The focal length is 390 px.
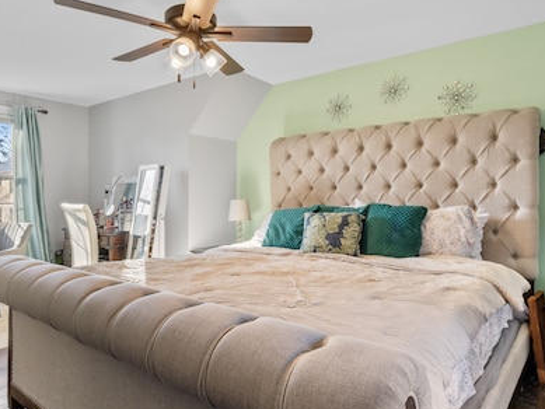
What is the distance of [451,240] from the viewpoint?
2.54 meters

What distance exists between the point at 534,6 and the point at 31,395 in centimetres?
355

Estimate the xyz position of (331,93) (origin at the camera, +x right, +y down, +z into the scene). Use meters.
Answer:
(0.55, -1.04, 3.66)

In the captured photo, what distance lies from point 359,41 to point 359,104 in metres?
0.63

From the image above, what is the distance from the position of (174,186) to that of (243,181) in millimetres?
772

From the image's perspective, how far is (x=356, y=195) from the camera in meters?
3.32

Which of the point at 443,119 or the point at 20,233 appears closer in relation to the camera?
the point at 443,119

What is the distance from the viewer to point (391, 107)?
331cm

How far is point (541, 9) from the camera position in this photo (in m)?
2.48

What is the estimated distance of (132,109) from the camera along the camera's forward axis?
4824 millimetres

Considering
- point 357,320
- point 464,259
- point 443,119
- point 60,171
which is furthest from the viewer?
point 60,171

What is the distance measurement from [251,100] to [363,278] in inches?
109

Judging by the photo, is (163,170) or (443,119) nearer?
(443,119)

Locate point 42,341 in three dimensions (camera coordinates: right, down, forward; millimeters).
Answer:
(-1046, 620, 1769)

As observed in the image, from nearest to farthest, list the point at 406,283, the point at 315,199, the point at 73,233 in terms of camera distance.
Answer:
1. the point at 406,283
2. the point at 315,199
3. the point at 73,233

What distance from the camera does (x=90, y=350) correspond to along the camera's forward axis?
1.51 m

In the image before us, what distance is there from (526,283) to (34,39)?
152 inches

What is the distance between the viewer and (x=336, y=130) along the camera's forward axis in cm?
351

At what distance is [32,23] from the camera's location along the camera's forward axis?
2.73m

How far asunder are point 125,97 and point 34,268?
3.60 meters

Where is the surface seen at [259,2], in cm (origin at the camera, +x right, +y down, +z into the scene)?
(-8, -123, 237)

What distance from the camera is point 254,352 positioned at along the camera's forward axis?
0.89 metres

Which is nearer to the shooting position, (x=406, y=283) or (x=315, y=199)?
(x=406, y=283)
